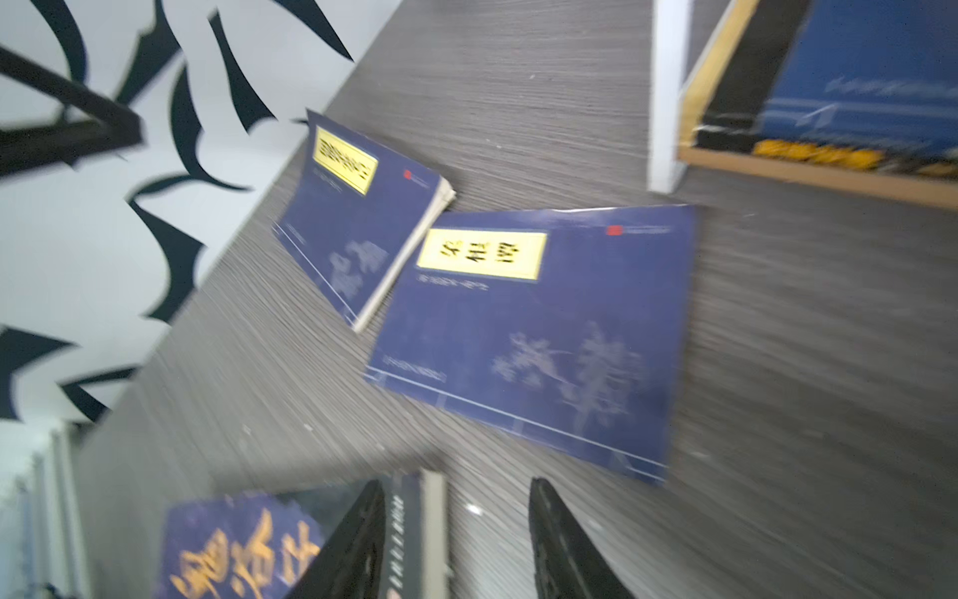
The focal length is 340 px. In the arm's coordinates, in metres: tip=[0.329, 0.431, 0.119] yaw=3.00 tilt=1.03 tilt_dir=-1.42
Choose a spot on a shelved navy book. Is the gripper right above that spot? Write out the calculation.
Shelved navy book: at (534, 329)
Where the gripper would land: (535, 496)
Offset right in the image: about 0.011 m
Offset up in the image: about 0.079 m
Image right, in the arm's axes = (cos(yaw), sin(yaw)) = (cos(3.00), sin(3.00)) = (-0.990, 0.141)
Image up, in the arm's axes = (-sin(yaw), cos(yaw)) = (-0.141, -0.990)
Move = offset right * image right + offset up * image up = 0.011 * (-0.990, 0.141) + 0.079 * (-0.141, -0.990) = (-0.022, -0.077) m
Goal = tip + move = (0.329, 0.431) + (-0.022, -0.077) = (0.307, 0.354) m
Distance to move = sqrt((-0.022)^2 + (-0.077)^2) = 0.080 m
Lined up (within 0.02 m)? 0.080 >= 0.02, so no
